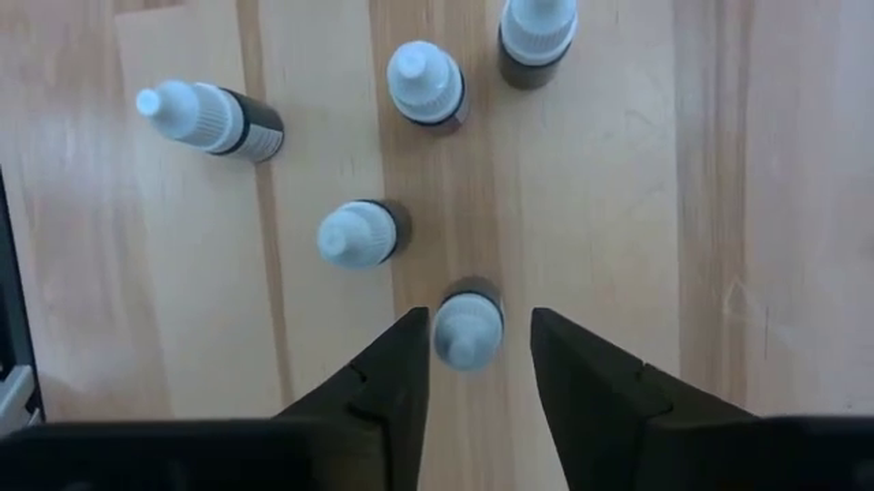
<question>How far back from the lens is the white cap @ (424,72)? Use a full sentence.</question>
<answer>The distance between the camera and the white cap @ (424,72) comes out to 0.095 meters.</answer>
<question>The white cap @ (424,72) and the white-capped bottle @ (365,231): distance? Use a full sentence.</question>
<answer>From the white cap @ (424,72) to the white-capped bottle @ (365,231) it is 0.037 meters.</answer>
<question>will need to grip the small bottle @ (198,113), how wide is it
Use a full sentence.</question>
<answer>From the image, the width of the small bottle @ (198,113) is estimated at 0.017 meters.</answer>
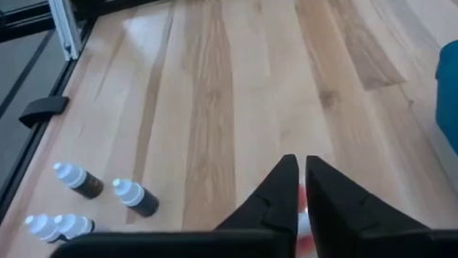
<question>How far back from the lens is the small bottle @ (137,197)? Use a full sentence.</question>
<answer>The distance between the camera and the small bottle @ (137,197) comes out to 0.236 meters.</answer>
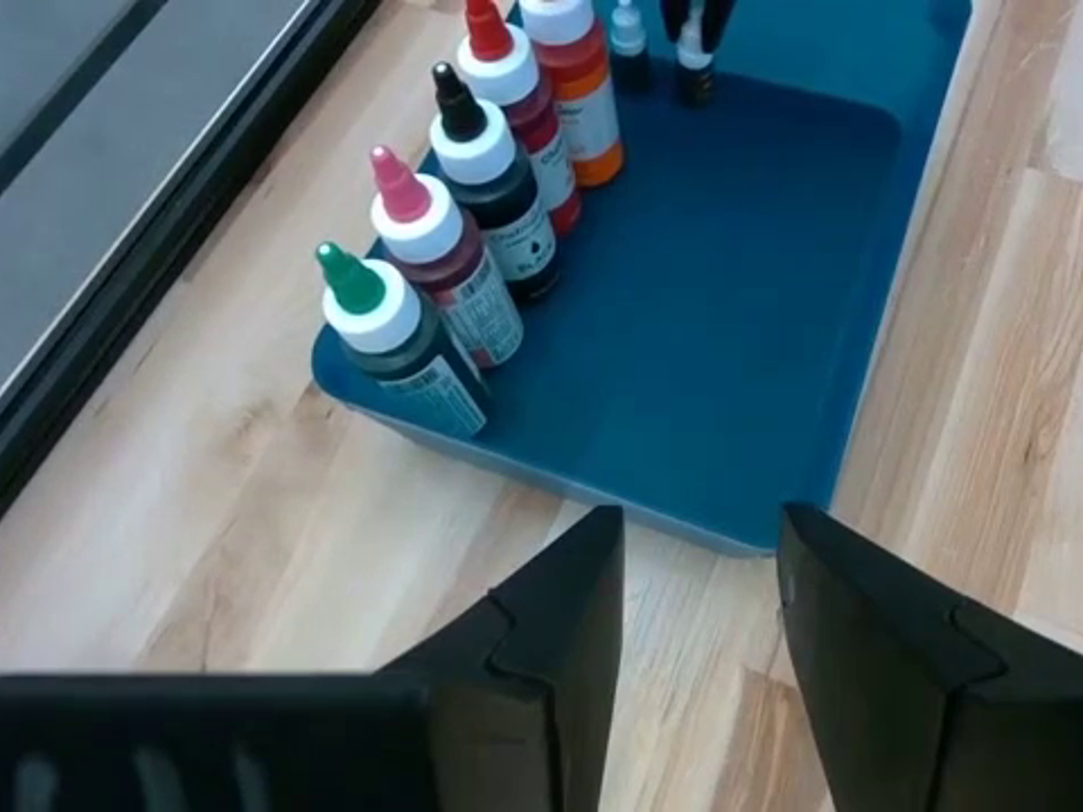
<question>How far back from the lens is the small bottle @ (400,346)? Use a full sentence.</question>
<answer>The distance between the camera and the small bottle @ (400,346) comes out to 0.238 meters.</answer>
